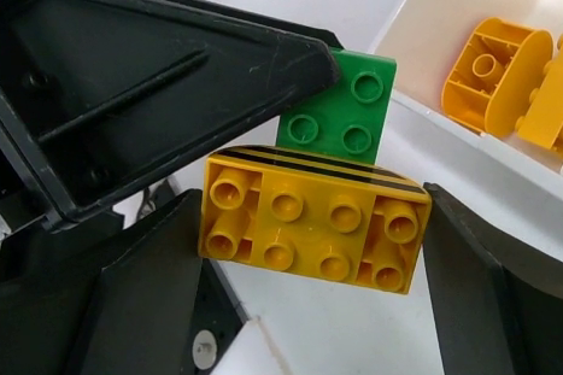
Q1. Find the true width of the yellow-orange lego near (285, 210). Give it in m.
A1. Width-wise, the yellow-orange lego near (285, 210) comes in at 0.034 meters.

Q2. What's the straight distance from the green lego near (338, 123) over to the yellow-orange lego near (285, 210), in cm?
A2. The distance of the green lego near (338, 123) from the yellow-orange lego near (285, 210) is about 3.3 centimeters.

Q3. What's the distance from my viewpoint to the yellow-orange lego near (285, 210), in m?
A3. The estimated depth of the yellow-orange lego near (285, 210) from the camera is 0.124 meters.

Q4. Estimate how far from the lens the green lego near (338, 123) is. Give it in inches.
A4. From the lens, the green lego near (338, 123) is about 5.6 inches away.

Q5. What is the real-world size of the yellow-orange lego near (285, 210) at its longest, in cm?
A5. The actual length of the yellow-orange lego near (285, 210) is close to 5.9 centimeters.

